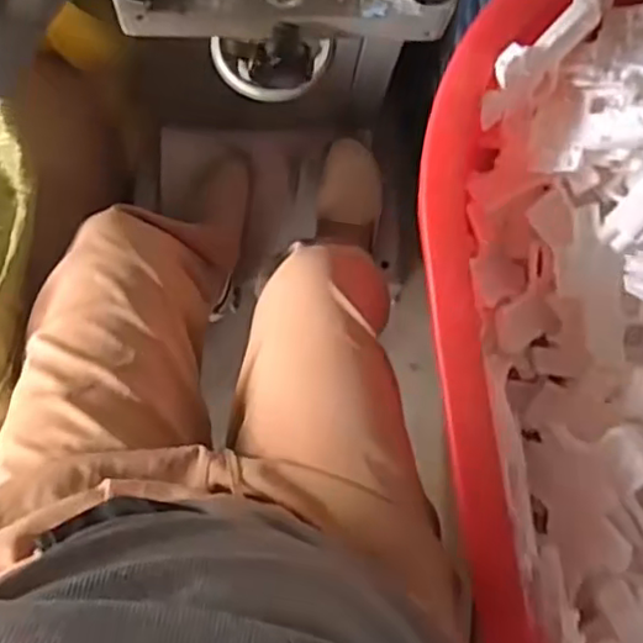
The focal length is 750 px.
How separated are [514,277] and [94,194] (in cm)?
64.1

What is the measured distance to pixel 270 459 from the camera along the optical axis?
1.959 ft

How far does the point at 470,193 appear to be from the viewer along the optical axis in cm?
74.3

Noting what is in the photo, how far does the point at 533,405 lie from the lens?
74.0cm

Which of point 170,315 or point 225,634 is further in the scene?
point 170,315

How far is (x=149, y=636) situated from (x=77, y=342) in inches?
14.39

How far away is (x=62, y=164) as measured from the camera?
102.0 centimetres

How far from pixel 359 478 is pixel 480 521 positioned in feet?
0.308

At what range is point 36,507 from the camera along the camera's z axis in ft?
1.803

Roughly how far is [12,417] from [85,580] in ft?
1.024

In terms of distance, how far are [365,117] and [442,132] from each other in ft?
1.630

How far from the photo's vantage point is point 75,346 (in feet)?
2.013

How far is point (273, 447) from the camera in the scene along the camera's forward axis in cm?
62.6

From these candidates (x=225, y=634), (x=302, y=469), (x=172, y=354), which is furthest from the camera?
(x=172, y=354)

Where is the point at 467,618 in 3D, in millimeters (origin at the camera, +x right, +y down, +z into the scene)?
(98, 203, 572)

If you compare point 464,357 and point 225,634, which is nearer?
point 225,634

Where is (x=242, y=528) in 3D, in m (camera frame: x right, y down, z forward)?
(-0.044, 0.108, 0.418)

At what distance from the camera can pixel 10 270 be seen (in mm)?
638

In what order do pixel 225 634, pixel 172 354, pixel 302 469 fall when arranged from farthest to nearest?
pixel 172 354, pixel 302 469, pixel 225 634

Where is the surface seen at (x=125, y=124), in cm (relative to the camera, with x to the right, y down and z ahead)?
(-29.8, -30.0, 108.5)

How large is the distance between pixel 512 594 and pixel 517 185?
356 mm

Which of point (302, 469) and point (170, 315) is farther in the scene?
point (170, 315)

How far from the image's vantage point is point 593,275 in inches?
27.65
